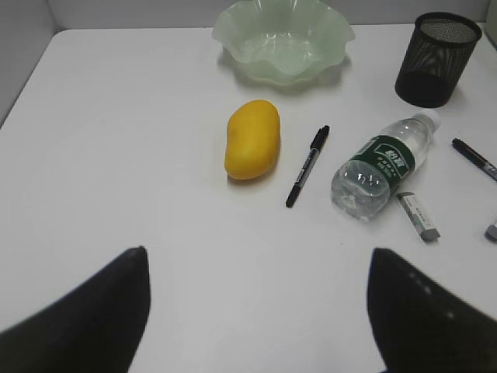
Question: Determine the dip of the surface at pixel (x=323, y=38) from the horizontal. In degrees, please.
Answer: 57

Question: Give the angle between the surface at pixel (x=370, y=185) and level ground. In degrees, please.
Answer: 39

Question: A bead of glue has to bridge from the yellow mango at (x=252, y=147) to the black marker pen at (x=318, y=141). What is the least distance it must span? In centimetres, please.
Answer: 2.8

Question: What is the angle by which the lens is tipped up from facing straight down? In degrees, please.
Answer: 39

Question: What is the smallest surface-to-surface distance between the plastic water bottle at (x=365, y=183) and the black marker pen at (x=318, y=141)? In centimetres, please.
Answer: 3.3

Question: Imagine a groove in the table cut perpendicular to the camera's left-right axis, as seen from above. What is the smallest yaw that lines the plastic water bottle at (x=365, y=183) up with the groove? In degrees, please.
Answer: 48

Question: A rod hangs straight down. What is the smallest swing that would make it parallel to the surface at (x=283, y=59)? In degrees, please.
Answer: 89

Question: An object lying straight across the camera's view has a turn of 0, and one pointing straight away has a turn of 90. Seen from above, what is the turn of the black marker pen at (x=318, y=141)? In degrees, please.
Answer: 65

